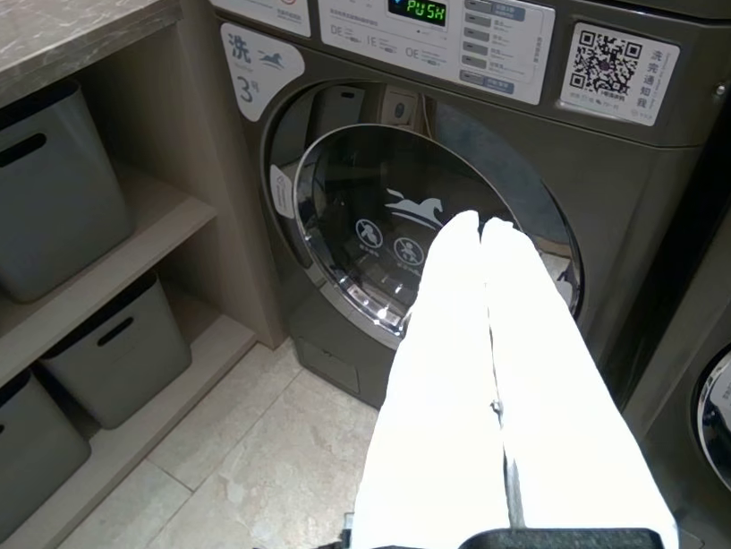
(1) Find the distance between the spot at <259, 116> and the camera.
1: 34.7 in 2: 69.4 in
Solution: 1
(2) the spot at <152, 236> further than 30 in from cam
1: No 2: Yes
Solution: 2
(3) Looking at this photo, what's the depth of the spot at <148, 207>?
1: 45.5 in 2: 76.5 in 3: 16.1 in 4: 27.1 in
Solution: 1
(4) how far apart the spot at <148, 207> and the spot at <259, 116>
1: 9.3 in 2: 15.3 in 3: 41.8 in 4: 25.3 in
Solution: 2
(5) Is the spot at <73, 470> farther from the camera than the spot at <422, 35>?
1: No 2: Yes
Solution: 2
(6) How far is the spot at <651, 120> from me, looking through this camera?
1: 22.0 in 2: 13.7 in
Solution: 1
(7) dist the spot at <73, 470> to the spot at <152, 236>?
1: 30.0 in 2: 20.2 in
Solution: 2
